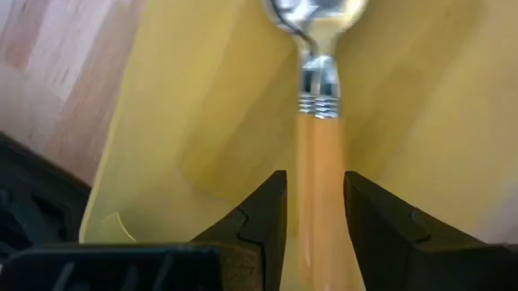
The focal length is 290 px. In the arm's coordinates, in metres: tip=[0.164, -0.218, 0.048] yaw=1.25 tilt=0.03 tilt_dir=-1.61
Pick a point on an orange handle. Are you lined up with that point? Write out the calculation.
Orange handle: at (320, 191)
Spot straight below the gripper: (314, 162)
Gap right in the image ≈ 0.003 m
Gap up in the image ≈ -0.013 m
Image right, in the arm's axes = (cos(yaw), sin(yaw)) = (cos(1.25), sin(1.25)) = (0.315, 0.949)
Image up, in the arm's axes = (-sin(yaw), cos(yaw)) = (-0.949, 0.315)
Move = gap right × image right + gap up × image up = 0.003 × (0.315, 0.949) + (-0.013) × (-0.949, 0.315) = (0.013, -0.001) m
Goal = tip + move = (0.164, -0.218) + (0.013, -0.001) = (0.177, -0.219) m
Distance to move = √(0.013² + (-0.001)²) = 0.013 m
Lined up (within 0.02 m)? 0.013 < 0.02, so yes
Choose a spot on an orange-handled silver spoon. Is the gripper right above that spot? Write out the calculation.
Orange-handled silver spoon: at (320, 102)
Spot straight below the gripper: (314, 162)
Gap right in the image ≈ 0.003 m
Gap up in the image ≈ 0.024 m
Image right, in the arm's axes = (cos(yaw), sin(yaw)) = (cos(1.25), sin(1.25)) = (0.315, 0.949)
Image up, in the arm's axes = (-sin(yaw), cos(yaw)) = (-0.949, 0.315)
Move = gap right × image right + gap up × image up = 0.003 × (0.315, 0.949) + 0.024 × (-0.949, 0.315) = (-0.022, 0.010) m
Goal = tip + move = (0.164, -0.218) + (-0.022, 0.010) = (0.142, -0.208) m
Distance to move = √((-0.022)² + 0.010²) = 0.024 m
Lined up (within 0.02 m)? 0.024 ≥ 0.02, so no
